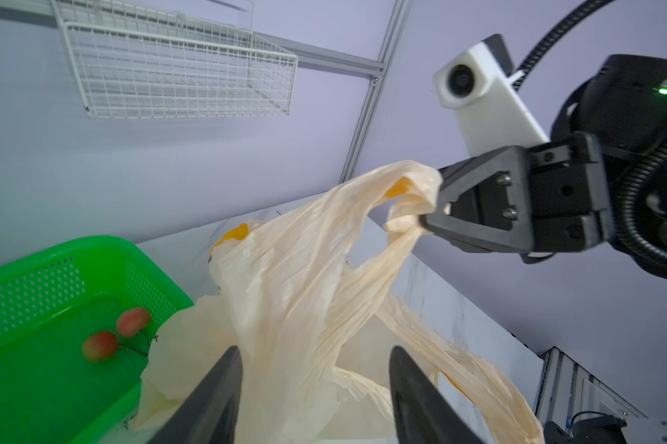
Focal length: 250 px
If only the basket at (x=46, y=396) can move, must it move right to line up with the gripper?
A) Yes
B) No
A) Yes

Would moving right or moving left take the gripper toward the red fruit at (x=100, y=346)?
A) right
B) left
B) left

